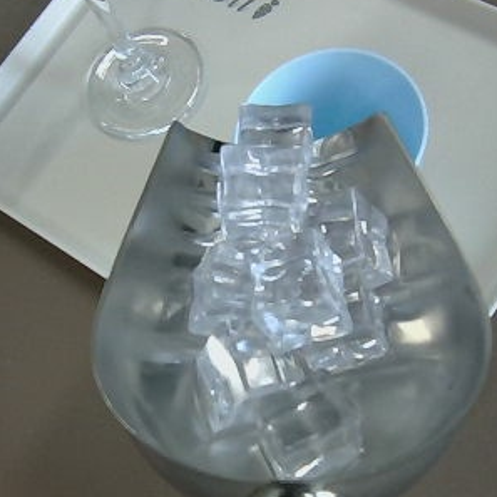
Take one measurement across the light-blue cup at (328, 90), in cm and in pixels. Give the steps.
Actual size: about 6.7 cm
Endpoints: (266, 76), (428, 114)
Size in pixels = sqrt((428 - 266)^2 + (114 - 76)^2) = 166 px
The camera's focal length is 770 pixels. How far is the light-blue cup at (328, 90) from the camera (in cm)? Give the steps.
Distance from the camera = focal length * actual size / size in pixels = 770 * 6.7 / 166 = 31.1 cm
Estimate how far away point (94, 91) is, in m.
0.436
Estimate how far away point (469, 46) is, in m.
0.393
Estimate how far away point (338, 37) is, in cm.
41.1
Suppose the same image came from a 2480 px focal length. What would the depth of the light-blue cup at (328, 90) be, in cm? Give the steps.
Distance from the camera = focal length * actual size / size in pixels = 2480 * 6.7 / 166 = 100.1 cm
